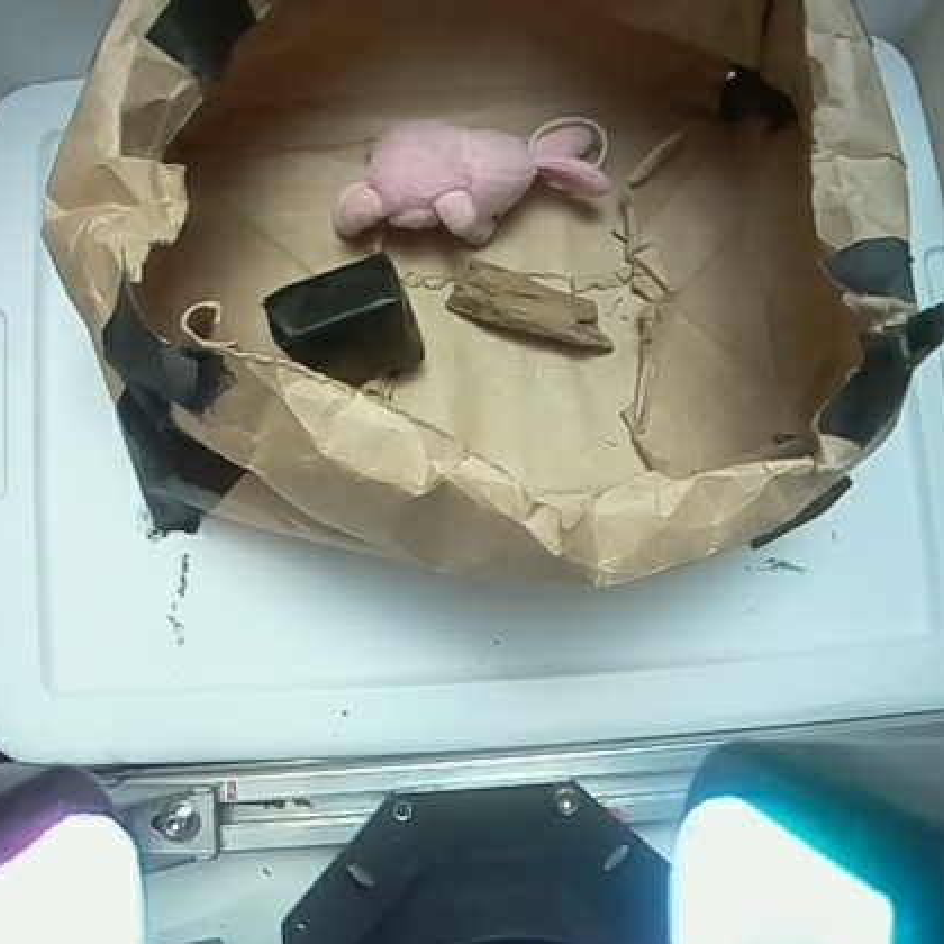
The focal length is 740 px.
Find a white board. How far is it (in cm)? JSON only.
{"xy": [486, 641], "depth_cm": 29.2}
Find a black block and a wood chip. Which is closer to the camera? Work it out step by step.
Black block: at (345, 311), depth ≈ 25.5 cm
Wood chip: at (531, 306), depth ≈ 30.0 cm
Comparison: 25.5 < 30.0
Closer: black block
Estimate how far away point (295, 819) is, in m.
0.290
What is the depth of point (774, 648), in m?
0.288
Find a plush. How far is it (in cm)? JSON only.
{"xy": [461, 171], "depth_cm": 27.1}
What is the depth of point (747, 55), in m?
0.241
